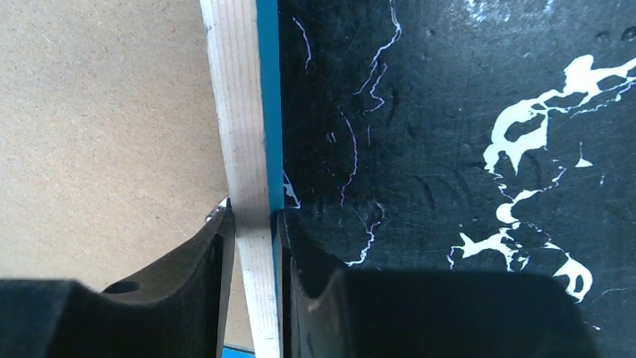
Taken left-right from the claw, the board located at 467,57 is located 6.1cm to the right.
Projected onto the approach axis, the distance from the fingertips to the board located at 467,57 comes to 0.9cm.
